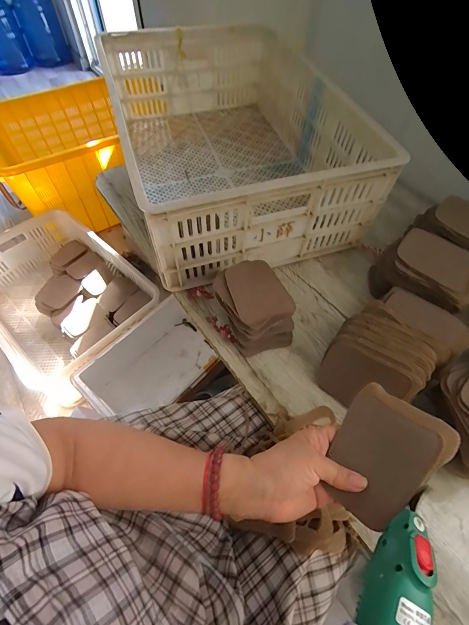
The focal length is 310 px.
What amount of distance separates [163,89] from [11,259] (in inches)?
36.04

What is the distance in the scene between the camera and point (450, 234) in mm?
526

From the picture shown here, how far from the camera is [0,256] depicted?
47.98 inches

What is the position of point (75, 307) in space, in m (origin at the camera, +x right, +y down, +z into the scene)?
(-0.561, -0.018, 1.089)

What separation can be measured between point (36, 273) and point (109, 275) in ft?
1.352

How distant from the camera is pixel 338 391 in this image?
1.463 feet

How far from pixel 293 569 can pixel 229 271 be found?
395mm

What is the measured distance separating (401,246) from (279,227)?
0.199m

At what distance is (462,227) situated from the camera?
527 millimetres

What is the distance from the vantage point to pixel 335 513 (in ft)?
1.210

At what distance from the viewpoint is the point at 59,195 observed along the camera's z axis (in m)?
1.269

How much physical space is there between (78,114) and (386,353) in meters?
1.896

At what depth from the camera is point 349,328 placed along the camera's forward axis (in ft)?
1.440

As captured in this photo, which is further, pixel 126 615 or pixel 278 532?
pixel 278 532

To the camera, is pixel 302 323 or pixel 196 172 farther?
pixel 196 172

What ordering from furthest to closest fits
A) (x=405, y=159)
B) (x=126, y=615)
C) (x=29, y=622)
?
(x=405, y=159)
(x=126, y=615)
(x=29, y=622)

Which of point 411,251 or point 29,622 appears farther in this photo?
point 411,251

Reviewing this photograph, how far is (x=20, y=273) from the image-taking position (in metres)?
1.302

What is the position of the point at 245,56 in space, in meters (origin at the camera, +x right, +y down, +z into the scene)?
(0.030, -0.705, 0.848)

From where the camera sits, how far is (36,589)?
159mm

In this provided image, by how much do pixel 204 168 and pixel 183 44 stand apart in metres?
0.334

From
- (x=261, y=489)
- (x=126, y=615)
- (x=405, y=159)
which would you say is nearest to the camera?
(x=126, y=615)

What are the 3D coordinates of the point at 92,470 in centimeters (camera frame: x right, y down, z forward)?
(-13.5, 15.0, 29.3)
